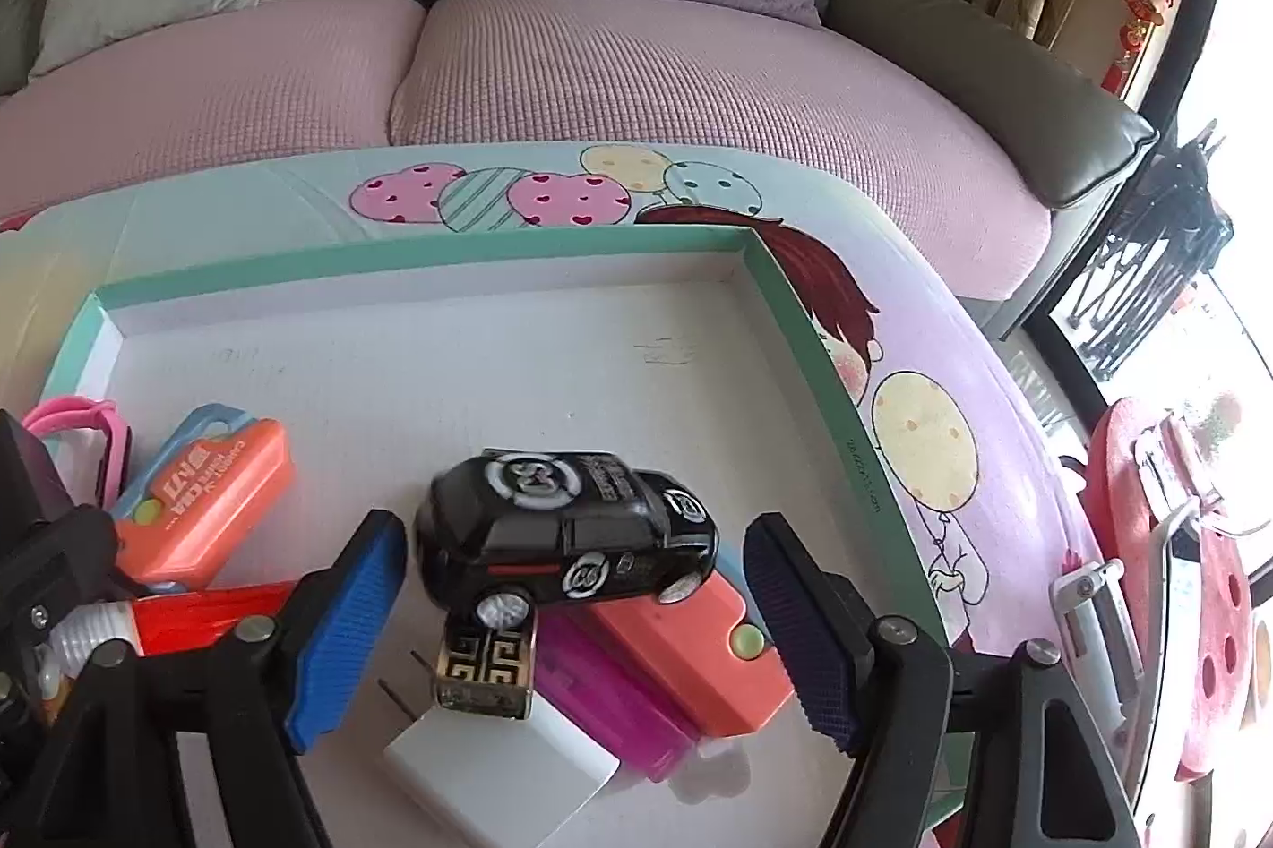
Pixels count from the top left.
Which way the orange case at pixel 726,694 moves to reach the black toy car, left or right in the image: left.
Vertical direction of the black toy car from the magenta case at pixel 612,702 in the frame: up
The black toy car is the target; the vertical direction the orange case at pixel 726,694 needs to travel in the image is up.
